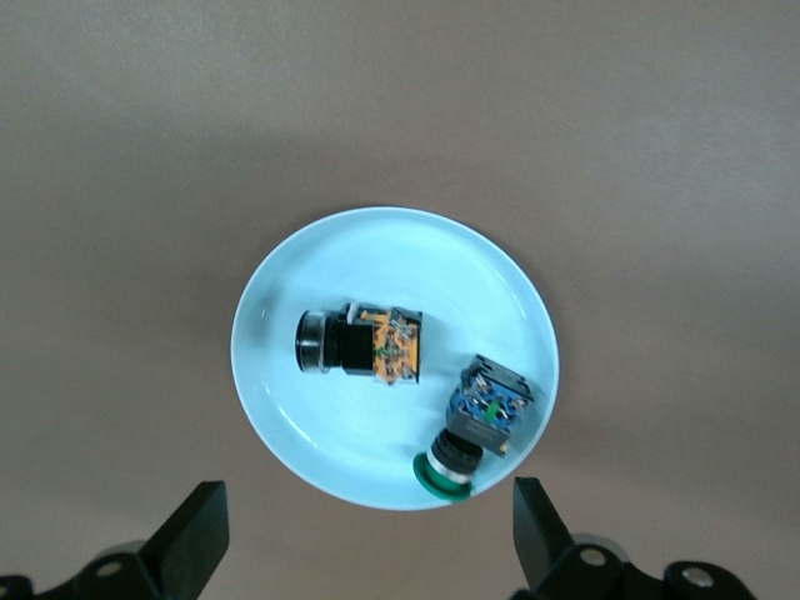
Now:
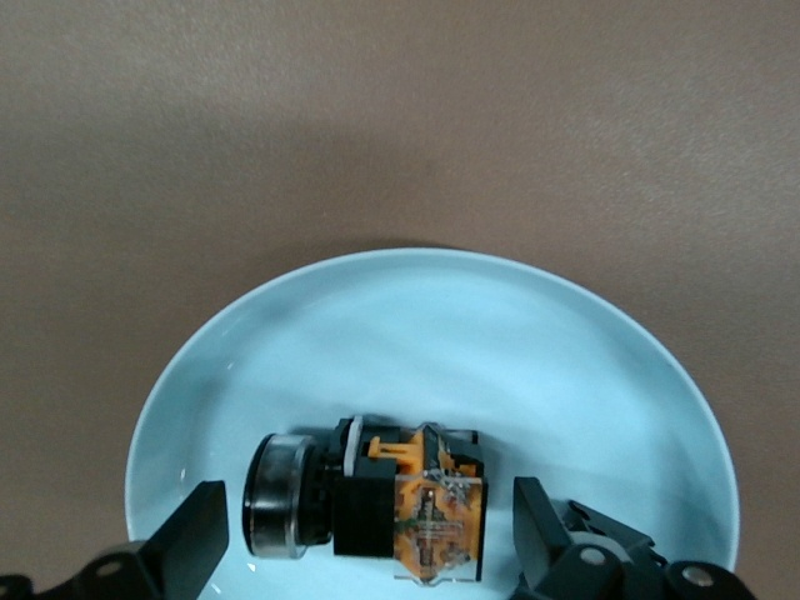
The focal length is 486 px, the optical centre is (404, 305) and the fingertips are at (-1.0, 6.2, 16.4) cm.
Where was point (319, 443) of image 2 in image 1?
[334, 315]
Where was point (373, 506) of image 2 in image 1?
[361, 339]
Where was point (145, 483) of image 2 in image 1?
[241, 338]
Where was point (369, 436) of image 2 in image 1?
[361, 311]
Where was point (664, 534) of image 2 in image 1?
[527, 372]
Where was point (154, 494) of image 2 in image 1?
[246, 344]
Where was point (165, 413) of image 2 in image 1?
[251, 301]
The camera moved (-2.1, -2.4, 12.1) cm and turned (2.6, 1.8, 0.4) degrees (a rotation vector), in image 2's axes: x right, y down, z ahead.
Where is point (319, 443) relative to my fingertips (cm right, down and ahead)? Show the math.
In image 1: (334, 315)
Lens distortion: small
Without the rotation = (334, 315) rotated by (-2.6, -1.8, -0.4) degrees = (318, 338)
Disparity in y = 338 - 443 = -105 px
Pixels from centre = 338 - 305 = 33 px
Depth = (focal length × move down - pixels from centre × move ahead) / disparity = (486 × (-2.4) - 33 × 12.1) / (-105) = (-1166.4 - 399.3) / (-105) = -1565.7 / (-105) = 14.9 cm
Right of the camera = (x - centre x) × depth / focal length = (319 - 404) × 14.9 / 486 = -2.6 cm
Down from the camera = (y - centre y) × depth / focal length = (443 - 305) × 14.9 / 486 = 4.2 cm
Offset = (right, down, depth) - fingertips = (-2.6, 4.2, 14.9) - (-1.0, 6.2, 16.4) = (-1.6, -2.0, -1.5) cm
Is that point where the fingertips would close? no
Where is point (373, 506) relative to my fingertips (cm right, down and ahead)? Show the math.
In image 1: (361, 339)
Lens distortion: small
Without the rotation = (361, 339) rotated by (-2.6, -1.8, -0.4) degrees = (346, 362)
Disparity in y = 362 - 506 = -144 px
Pixels from centre = 362 - 305 = 57 px
Depth = (focal length × move down - pixels from centre × move ahead) / disparity = (486 × (-2.4) - 57 × 12.1) / (-144) = (-1166.4 - 689.7) / (-144) = -1856.1 / (-144) = 12.9 cm
Right of the camera = (x - centre x) × depth / focal length = (373 - 404) × 12.9 / 486 = -0.8 cm
Down from the camera = (y - centre y) × depth / focal length = (506 - 305) × 12.9 / 486 = 5.3 cm
Offset = (right, down, depth) - fingertips = (-0.8, 5.3, 12.9) - (-1.0, 6.2, 16.4) = (0.2, -0.9, -3.5) cm
Is that point where the fingertips would close? maybe
